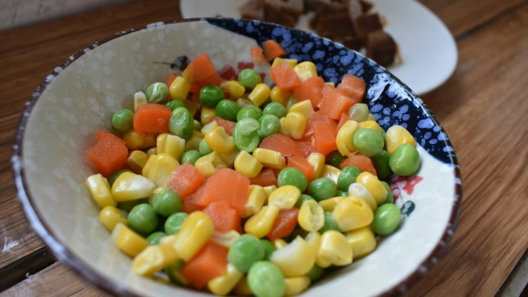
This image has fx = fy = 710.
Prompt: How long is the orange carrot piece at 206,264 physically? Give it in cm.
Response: 1.1 cm.

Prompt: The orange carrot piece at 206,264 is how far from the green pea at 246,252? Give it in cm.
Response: 0.9 cm.

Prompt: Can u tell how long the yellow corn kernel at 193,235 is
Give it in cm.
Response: 1.1 cm.

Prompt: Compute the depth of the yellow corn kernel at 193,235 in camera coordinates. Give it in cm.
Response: 15.2 cm.

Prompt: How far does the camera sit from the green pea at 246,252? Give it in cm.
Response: 15.3 cm.

